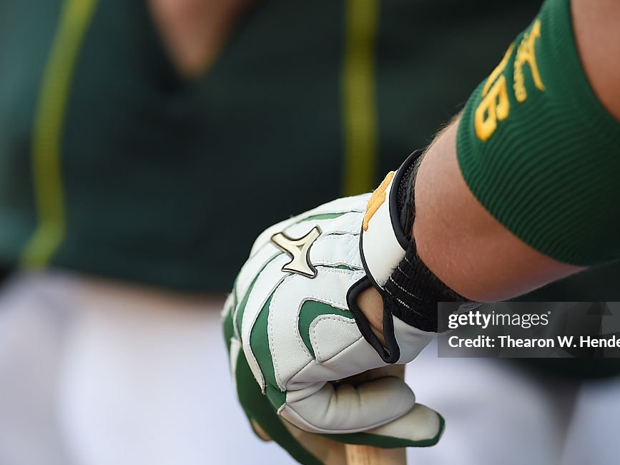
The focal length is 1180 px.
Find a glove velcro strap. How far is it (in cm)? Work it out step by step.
Pixel: (396, 265)
Opposite edges: (399, 359), (409, 155)
Size in the image = sqrt((409 - 399)^2 + (359 - 155)^2) = 204 px
Actual size: about 8.1 cm
Distance = focal length * actual size / size in the image = 1180 * 8.1 / 204 = 46.9 cm
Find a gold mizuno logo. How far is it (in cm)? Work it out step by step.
Pixel: (377, 199)
Opposite edges: (364, 229), (391, 172)
Size in the image = sqrt((391 - 364)^2 + (229 - 172)^2) = 63 px
Actual size: about 2.6 cm
Distance = focal length * actual size / size in the image = 1180 * 2.6 / 63 = 48.7 cm
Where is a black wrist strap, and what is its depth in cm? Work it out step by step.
Pixel: (410, 270)
Opposite edges: (410, 156), (421, 329)
Size in the image = sqrt((421 - 410)^2 + (329 - 156)^2) = 173 px
Actual size: about 6.8 cm
Distance = focal length * actual size / size in the image = 1180 * 6.8 / 173 = 46.4 cm
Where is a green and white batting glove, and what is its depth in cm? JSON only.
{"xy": [332, 330], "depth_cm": 48.1}
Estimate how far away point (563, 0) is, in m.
0.408
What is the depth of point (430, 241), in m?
0.453
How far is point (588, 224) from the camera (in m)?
0.414
